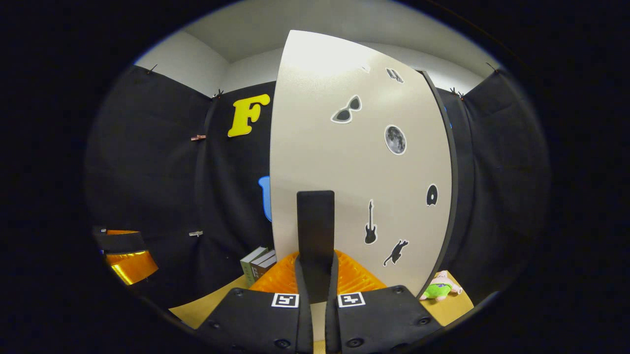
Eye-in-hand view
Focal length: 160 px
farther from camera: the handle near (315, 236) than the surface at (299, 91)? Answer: no
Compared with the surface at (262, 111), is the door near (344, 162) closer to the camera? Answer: yes
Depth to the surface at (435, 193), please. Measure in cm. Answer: It's roughly 17.0 centimetres from the lens.
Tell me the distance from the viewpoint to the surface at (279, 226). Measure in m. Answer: Depth: 0.151 metres.
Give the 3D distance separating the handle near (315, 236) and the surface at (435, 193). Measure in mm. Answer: Estimated: 173 millimetres.
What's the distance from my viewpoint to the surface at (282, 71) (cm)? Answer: Its depth is about 16.1 centimetres.
